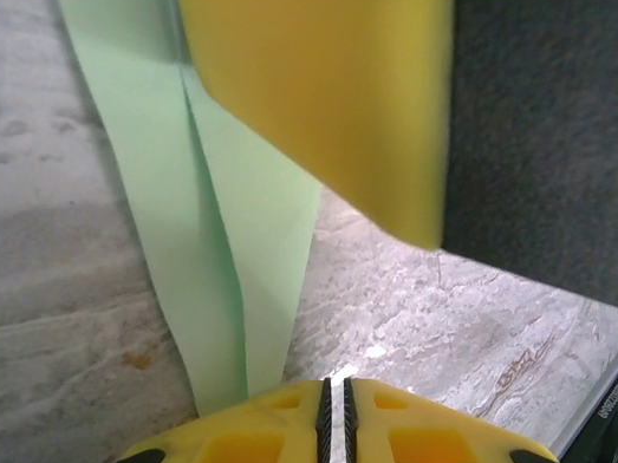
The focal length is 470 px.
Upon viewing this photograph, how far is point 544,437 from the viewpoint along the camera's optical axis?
0.233 metres

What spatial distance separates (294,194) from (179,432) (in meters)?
0.042

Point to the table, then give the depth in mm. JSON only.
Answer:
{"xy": [41, 276], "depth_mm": 60}

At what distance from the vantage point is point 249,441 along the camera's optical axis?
0.229 ft

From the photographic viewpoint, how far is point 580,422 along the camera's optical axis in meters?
0.280

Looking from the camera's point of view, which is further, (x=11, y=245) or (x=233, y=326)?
(x=233, y=326)

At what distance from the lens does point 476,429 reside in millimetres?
67

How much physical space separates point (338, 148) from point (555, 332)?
20.4 centimetres

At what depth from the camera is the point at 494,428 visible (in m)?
0.067

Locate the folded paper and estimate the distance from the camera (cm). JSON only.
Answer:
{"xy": [213, 241], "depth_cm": 7.5}

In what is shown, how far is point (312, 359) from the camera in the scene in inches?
3.87

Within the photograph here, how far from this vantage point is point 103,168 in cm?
6.2

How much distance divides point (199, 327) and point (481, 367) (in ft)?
0.385

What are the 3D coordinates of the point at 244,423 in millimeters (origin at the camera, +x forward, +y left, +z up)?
(71, 10, -29)

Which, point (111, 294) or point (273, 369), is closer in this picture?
point (111, 294)

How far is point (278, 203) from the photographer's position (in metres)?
0.080

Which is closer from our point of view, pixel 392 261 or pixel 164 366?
pixel 164 366

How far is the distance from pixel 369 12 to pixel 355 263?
71 mm

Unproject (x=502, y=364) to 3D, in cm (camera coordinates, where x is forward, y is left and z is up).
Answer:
(17.0, -7.3, -5.0)
